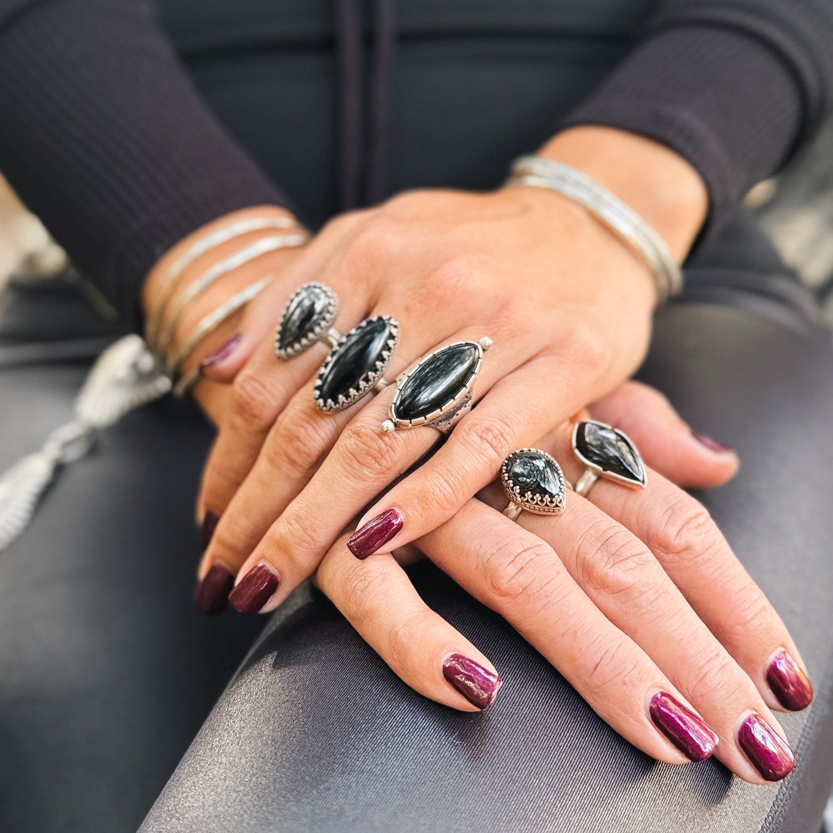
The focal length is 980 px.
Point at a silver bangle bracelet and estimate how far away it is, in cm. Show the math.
Pixel: (605, 214)
Edge pixels: (525, 156), (681, 276)
Apparent size = √((681 - 525)² + (276 - 156)²) = 197 px
Physical size ≈ 6.4 cm
Depth = focal length × physical size / apparent size = 980 × 6.4 / 197 = 31.8 cm
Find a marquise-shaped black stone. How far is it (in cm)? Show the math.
Pixel: (356, 358)
Edge pixels: (322, 400), (388, 319)
Apparent size = √((388 - 322)² + (400 - 319)²) = 104 px
Physical size ≈ 2.8 cm
Depth = focal length × physical size / apparent size = 980 × 2.8 / 104 = 26.4 cm
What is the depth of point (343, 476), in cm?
25.3
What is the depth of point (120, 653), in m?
0.287
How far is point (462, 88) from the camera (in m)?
0.388
